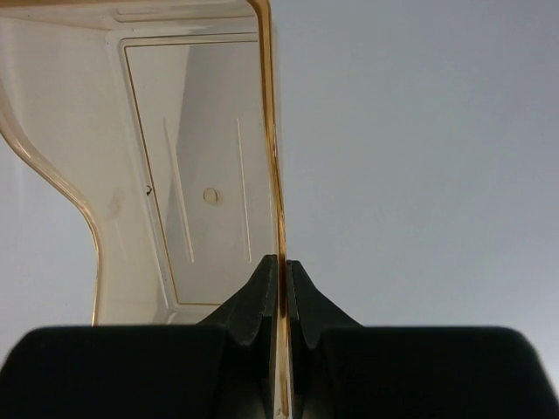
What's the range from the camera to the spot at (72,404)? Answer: 1.2 inches
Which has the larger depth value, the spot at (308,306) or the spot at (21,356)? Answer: the spot at (308,306)
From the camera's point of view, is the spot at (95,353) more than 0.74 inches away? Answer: yes
